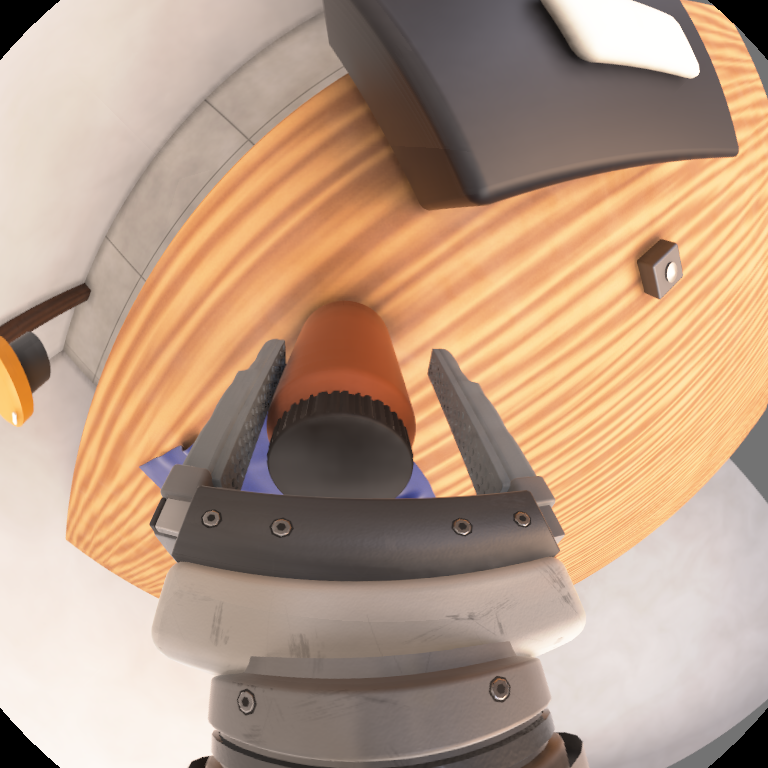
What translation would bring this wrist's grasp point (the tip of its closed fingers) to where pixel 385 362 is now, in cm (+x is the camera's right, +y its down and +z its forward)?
(1.5, 0.6, -3.3)

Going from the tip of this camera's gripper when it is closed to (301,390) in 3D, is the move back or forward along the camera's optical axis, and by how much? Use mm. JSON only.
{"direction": "back", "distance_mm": 57}

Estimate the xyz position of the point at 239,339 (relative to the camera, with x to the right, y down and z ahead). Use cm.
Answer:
(-11.0, -3.4, 21.2)

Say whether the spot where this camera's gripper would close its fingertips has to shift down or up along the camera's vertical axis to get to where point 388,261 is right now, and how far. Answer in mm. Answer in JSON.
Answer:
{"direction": "up", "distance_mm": 68}

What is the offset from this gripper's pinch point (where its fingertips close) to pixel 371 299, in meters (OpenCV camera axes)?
(0.005, -0.044, 0.040)

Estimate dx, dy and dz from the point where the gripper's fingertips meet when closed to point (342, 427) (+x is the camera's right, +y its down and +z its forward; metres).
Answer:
(0.001, 0.029, -0.069)

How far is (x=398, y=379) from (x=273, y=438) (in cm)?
5.8

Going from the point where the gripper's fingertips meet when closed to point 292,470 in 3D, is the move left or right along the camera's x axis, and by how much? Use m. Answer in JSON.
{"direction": "left", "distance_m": 0.020}

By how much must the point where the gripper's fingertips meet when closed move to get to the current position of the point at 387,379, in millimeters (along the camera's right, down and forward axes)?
(16, 13, -48)

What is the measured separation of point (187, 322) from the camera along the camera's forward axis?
0.653 ft

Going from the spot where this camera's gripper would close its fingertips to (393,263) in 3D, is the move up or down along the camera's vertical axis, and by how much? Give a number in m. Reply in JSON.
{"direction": "up", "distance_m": 0.067}

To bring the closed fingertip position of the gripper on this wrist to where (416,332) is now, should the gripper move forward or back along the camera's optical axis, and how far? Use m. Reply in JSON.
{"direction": "forward", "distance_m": 0.056}

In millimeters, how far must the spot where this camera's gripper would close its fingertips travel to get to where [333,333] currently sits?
27

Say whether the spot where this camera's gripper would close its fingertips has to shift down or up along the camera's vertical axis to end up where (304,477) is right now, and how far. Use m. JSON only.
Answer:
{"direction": "down", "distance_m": 0.051}

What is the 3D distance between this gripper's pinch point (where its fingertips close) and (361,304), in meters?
0.052

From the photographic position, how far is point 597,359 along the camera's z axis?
0.250 meters

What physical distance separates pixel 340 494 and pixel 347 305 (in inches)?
4.76

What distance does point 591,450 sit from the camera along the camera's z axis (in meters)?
0.321

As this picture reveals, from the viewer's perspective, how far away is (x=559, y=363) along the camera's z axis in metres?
0.248

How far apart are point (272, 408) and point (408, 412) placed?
0.180 ft
